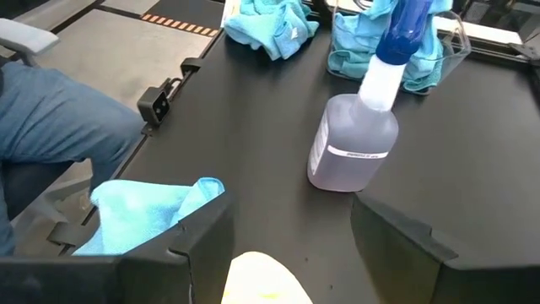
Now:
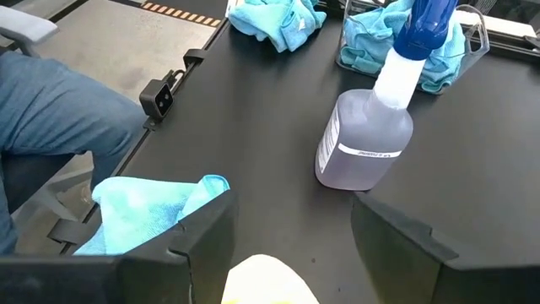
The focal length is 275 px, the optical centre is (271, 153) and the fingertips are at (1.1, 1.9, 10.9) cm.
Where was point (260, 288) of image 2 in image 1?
[252, 280]
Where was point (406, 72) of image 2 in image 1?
[388, 76]
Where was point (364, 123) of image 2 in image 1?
[351, 126]
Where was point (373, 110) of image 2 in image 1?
[359, 113]
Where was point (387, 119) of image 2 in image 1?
[373, 121]
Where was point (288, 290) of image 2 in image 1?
[279, 286]
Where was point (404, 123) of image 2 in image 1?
[389, 125]
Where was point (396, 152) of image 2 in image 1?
[383, 153]
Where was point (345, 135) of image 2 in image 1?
[334, 137]
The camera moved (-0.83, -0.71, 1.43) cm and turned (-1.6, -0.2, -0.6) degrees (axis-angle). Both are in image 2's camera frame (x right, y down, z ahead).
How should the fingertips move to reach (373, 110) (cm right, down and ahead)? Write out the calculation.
In image 1: (359, 113)
Lens distortion: small
Without the rotation = (359, 113) rotated by (1.6, 0.2, 0.6) degrees = (361, 106)
Parallax in x = 361 - 373 = -12 px
Pixels from centre = 361 - 271 = 90 px
Depth = (focal length * move right - pixels from centre * move ahead) / parallax = (275 * (-0.83) - 90 * 1.43) / (-12) = (-228.25 - 128.7) / (-12) = -356.95 / (-12) = 29.7 cm
Right of the camera = (x - centre x) * depth / focal length = (373 - 271) * 29.7 / 275 = 11.0 cm
Down from the camera = (y - centre y) * depth / focal length = (110 - 153) * 29.7 / 275 = -4.6 cm
From the fingertips = (right, down, depth) - fingertips = (11.0, -4.6, 29.7) - (1.1, 1.9, 10.9) = (9.9, -6.5, 18.8) cm
If I closed now, would that point be between the fingertips? no
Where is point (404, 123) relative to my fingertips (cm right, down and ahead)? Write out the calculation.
In image 1: (389, 125)
Lens distortion: small
Without the rotation = (389, 125) rotated by (1.6, 0.2, 0.6) degrees = (391, 118)
Parallax in x = 391 - 404 = -13 px
Pixels from centre = 391 - 271 = 120 px
Depth = (focal length * move right - pixels from centre * move ahead) / parallax = (275 * (-0.83) - 120 * 1.43) / (-13) = (-228.25 - 171.6) / (-13) = -399.85 / (-13) = 30.8 cm
Right of the camera = (x - centre x) * depth / focal length = (404 - 271) * 30.8 / 275 = 14.9 cm
Down from the camera = (y - centre y) * depth / focal length = (123 - 153) * 30.8 / 275 = -3.4 cm
From the fingertips = (right, down, depth) - fingertips = (14.9, -3.4, 30.8) - (1.1, 1.9, 10.9) = (13.8, -5.3, 19.9) cm
If I closed now, would that point be between the fingertips? no
